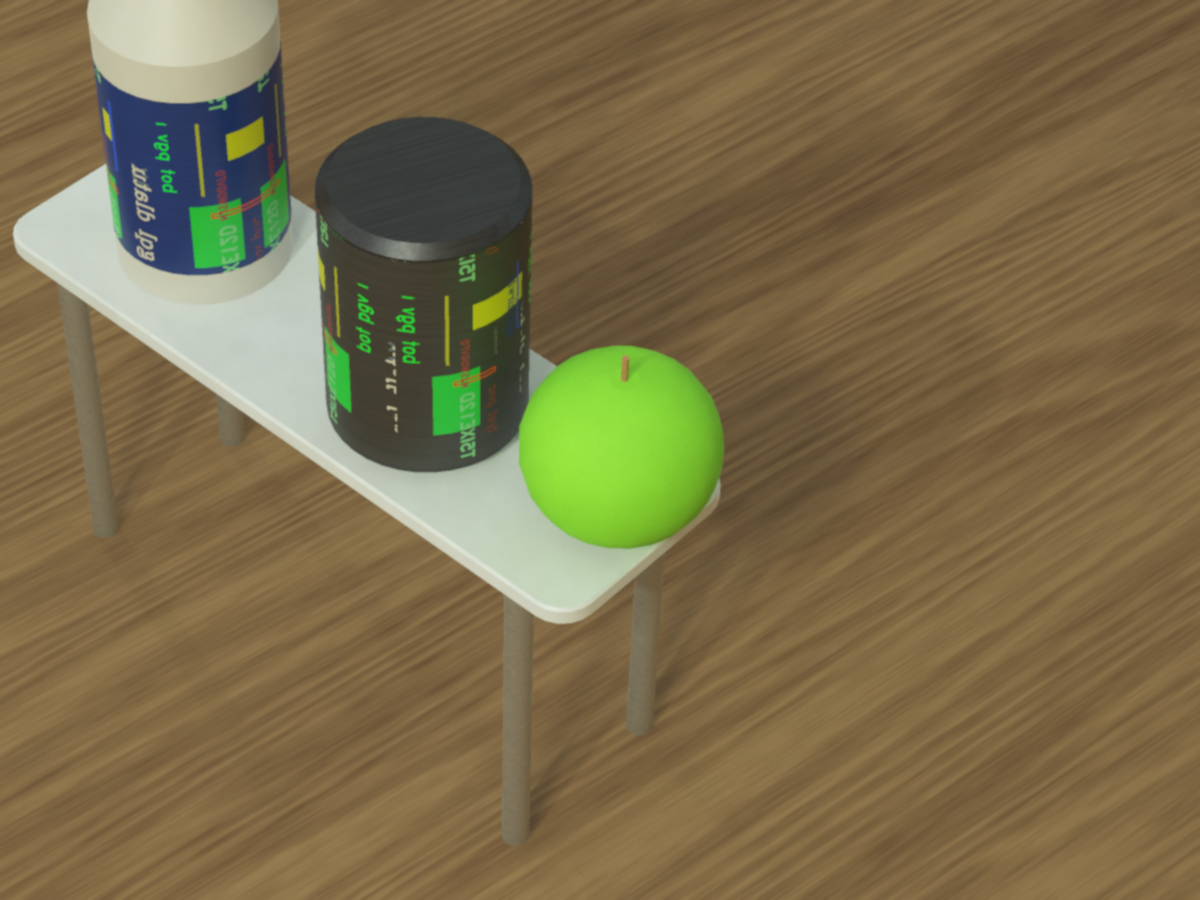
* **the can located at (425, 292) depth estimate (metres):** 0.938
* **closer to viewer the spot at (278, 300) vs the spot at (329, 91):** spot at (278, 300)
* **greater camera distance (the spot at (345, 128), the spot at (650, 664)):** spot at (345, 128)
* **the spot at (93, 365) z-depth (metres):** 1.122
* **range to the spot at (88, 418) (metres):** 1.140
* **the spot at (1186, 839) depth (metres):** 1.099
* **distance between the can located at (425, 292) and the spot at (1186, 839) (metres):** 0.389
